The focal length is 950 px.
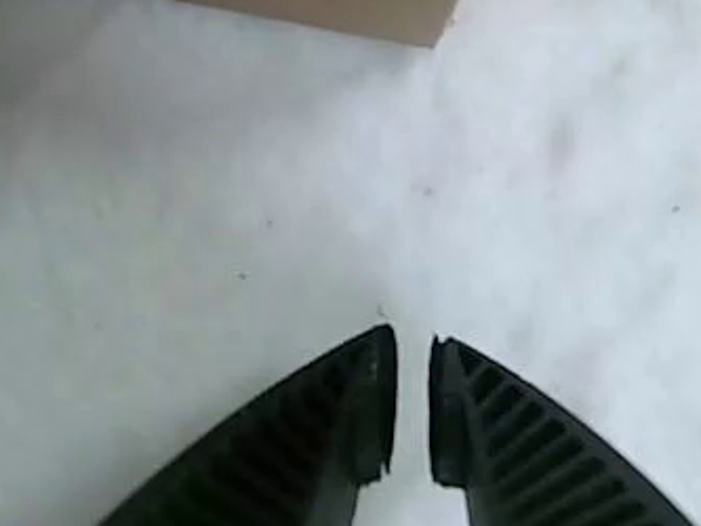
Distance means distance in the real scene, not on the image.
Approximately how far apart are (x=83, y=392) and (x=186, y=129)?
0.041m

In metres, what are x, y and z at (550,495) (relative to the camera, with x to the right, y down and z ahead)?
(0.022, 0.025, 0.101)

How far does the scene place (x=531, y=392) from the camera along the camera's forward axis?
11.9cm

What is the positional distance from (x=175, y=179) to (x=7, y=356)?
35 millimetres

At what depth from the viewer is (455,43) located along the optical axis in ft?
0.478

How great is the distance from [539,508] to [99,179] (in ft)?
0.272

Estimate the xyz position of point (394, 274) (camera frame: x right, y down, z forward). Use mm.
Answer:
(7, 2, 144)

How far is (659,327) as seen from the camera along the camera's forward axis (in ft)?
0.471

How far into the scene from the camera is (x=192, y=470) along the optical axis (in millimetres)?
108

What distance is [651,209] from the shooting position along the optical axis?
0.473ft

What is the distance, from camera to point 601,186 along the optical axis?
0.144 metres

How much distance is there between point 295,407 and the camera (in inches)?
4.72

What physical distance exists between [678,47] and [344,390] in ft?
0.250

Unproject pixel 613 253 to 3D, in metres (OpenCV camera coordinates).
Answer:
(0.041, -0.001, 0.144)

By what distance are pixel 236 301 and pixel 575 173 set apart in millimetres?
55

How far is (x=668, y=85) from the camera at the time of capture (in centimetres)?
14.5

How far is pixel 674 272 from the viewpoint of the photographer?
0.144 metres

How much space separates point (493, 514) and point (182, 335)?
0.205ft
